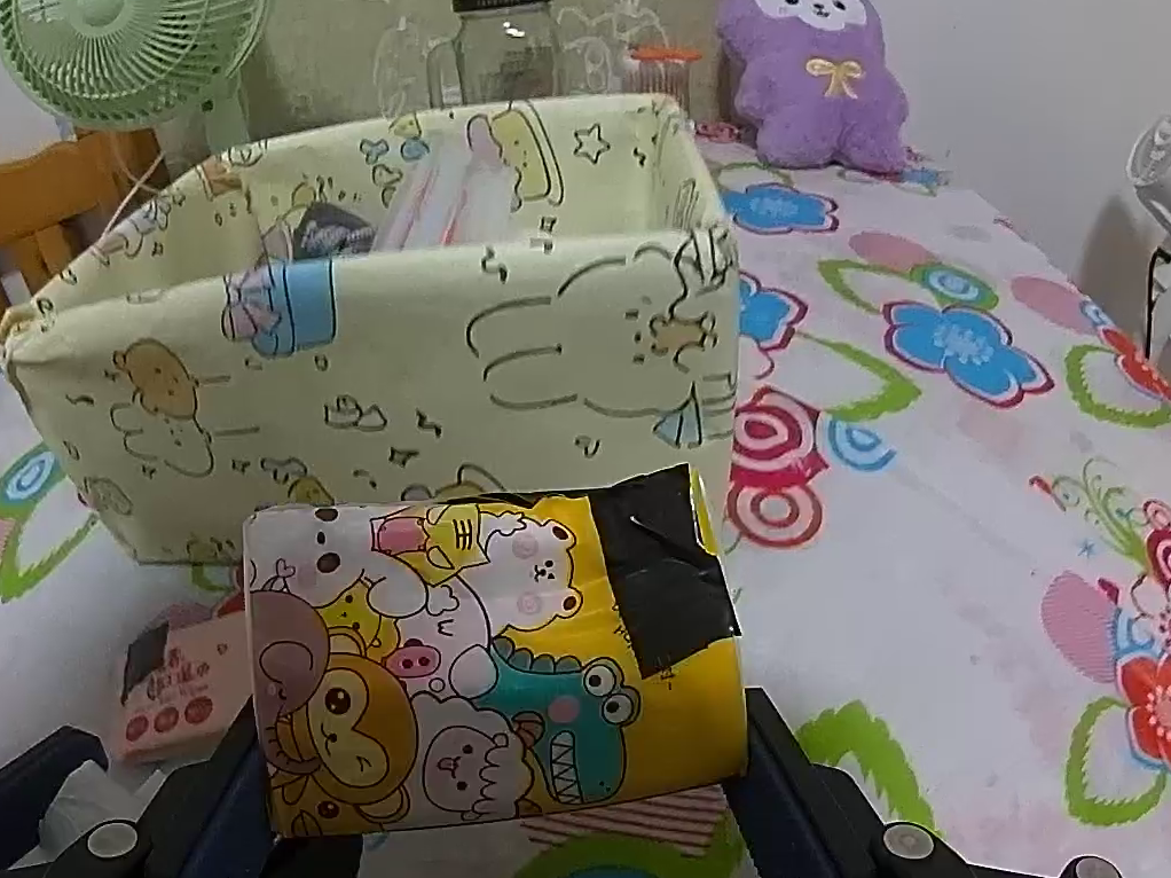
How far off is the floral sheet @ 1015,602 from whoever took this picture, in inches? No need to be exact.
Looks like 6 in.
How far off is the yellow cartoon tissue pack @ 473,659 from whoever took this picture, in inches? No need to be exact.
Looks like 4 in.
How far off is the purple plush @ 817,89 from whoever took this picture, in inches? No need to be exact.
Looks like 16 in.
